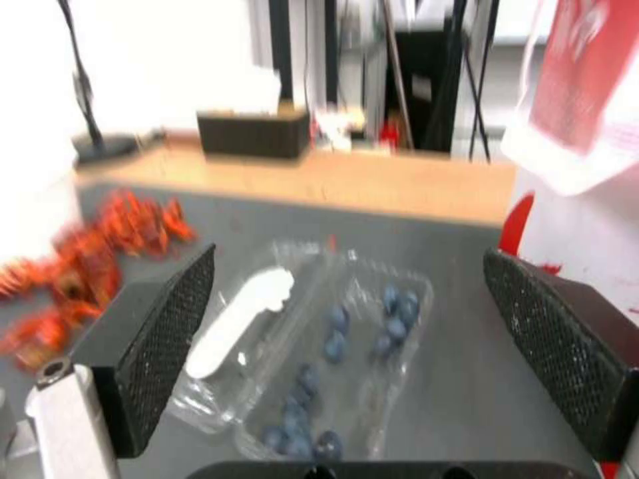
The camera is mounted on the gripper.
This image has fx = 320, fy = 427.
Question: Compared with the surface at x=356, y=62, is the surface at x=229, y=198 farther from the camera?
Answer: no

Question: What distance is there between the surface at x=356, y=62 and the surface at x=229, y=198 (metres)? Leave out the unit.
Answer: 1.29

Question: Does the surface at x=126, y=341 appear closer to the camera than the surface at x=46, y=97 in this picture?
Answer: yes

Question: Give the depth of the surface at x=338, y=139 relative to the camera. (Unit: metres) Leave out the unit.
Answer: 1.17

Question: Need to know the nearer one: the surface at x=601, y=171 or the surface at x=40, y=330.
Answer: surface at x=601, y=171

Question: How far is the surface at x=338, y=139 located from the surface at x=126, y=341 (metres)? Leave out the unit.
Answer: 1.14

